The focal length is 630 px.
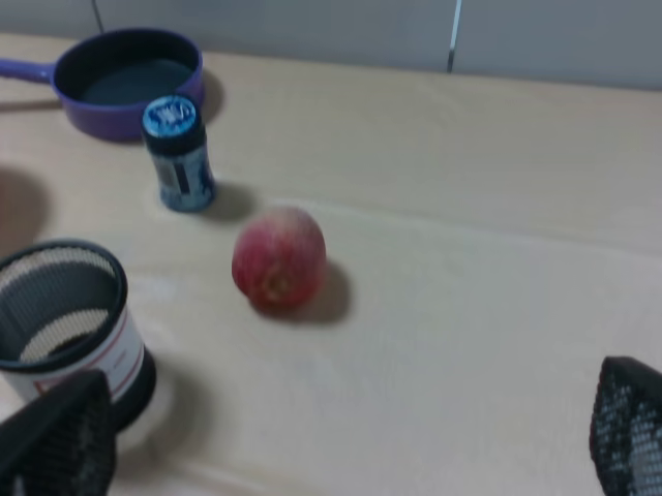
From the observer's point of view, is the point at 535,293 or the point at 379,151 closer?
the point at 535,293

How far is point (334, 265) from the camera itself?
19.82 inches

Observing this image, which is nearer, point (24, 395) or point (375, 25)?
point (24, 395)

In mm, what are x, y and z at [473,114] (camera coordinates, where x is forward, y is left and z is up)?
(635, -140, 135)

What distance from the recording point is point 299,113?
63.4cm

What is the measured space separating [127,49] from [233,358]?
39.4cm

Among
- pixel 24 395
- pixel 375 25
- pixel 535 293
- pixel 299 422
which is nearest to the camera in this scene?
pixel 24 395

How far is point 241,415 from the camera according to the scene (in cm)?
41.7

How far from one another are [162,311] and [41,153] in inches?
9.04

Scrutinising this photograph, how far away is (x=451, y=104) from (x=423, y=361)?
1.007 feet

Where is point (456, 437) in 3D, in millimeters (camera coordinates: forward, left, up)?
(408, -79, -122)

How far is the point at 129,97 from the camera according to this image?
644mm

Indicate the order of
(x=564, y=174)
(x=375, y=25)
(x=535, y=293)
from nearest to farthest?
(x=535, y=293), (x=564, y=174), (x=375, y=25)

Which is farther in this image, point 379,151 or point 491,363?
point 379,151

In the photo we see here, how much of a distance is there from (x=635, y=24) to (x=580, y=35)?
0.051 metres

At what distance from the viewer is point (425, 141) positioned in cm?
60.6

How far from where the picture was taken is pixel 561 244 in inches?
20.42

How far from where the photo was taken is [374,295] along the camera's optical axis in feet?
1.585

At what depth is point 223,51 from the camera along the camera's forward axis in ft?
2.391

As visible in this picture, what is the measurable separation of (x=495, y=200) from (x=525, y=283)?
0.092 metres

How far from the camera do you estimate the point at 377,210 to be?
1.784ft

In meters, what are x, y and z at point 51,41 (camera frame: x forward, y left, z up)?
(0.719, 0.319, 0.234)

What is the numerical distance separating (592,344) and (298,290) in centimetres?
21.4
